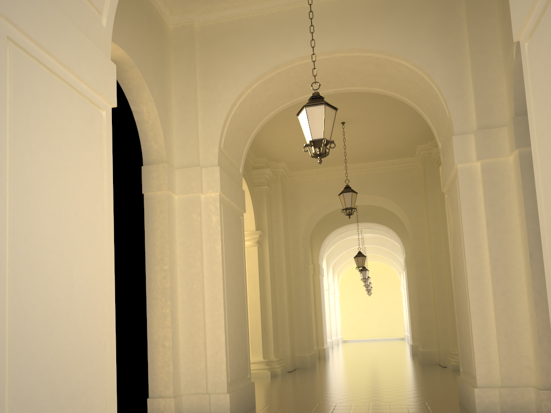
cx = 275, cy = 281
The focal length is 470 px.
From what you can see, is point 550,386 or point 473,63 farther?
point 473,63

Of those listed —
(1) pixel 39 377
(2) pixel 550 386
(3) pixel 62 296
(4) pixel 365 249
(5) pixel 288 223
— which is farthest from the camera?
(4) pixel 365 249

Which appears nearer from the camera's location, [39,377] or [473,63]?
[39,377]

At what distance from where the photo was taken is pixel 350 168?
1557 centimetres

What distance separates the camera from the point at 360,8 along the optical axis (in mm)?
7278

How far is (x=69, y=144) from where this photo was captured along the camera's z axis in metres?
3.82

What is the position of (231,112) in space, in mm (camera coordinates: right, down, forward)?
(-726, -2765, 7706)

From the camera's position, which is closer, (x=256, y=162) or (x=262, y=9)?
(x=262, y=9)

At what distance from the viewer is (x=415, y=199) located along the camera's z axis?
1517 centimetres

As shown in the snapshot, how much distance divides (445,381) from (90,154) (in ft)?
29.5

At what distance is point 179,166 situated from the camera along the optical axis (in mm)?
7601

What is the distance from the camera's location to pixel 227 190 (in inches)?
310

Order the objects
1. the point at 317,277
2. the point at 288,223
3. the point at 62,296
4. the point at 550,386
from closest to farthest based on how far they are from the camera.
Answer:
the point at 62,296 < the point at 550,386 < the point at 288,223 < the point at 317,277

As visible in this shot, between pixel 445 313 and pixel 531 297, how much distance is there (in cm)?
782

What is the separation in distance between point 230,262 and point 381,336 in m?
34.9

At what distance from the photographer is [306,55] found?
7.42 metres

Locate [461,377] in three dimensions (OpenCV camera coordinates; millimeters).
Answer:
(3039, 1559, 7681)

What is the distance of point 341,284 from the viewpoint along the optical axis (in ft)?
138

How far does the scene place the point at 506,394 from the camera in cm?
625

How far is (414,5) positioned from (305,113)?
3200mm

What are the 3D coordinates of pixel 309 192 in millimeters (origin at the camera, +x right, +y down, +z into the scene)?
(1156, -3026, 15940)

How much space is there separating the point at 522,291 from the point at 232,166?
5.02 metres

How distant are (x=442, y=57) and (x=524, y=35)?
3.63m
